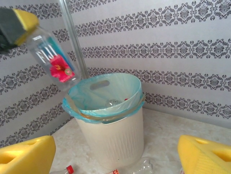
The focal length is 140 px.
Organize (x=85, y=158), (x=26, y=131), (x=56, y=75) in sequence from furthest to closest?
1. (x=26, y=131)
2. (x=85, y=158)
3. (x=56, y=75)

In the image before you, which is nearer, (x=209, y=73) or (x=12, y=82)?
(x=209, y=73)

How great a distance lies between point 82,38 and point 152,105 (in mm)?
580

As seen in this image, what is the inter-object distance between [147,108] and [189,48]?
0.399 meters

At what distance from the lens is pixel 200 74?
0.589m

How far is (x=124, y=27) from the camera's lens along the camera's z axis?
683 mm

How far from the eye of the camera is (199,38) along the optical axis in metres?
0.530

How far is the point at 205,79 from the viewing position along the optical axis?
58.4 centimetres

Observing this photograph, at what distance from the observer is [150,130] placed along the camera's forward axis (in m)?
0.679

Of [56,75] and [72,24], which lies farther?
[72,24]

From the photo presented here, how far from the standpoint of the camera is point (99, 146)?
47.6cm

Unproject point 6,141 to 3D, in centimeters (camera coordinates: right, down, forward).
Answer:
(-52.4, 25.6, 67.6)

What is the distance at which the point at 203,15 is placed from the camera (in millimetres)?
491

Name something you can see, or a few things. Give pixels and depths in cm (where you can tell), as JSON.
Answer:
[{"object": "clear bottle", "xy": [54, 61]}, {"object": "bin", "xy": [119, 141], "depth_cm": 45.4}, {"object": "blue-green bag", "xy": [105, 109], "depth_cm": 38.2}]

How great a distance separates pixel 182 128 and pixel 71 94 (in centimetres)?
51.1

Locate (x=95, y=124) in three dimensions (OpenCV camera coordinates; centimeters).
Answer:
(-5.9, 10.4, 41.1)

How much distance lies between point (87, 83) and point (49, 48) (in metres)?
0.327

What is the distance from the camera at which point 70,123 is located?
84.8 cm
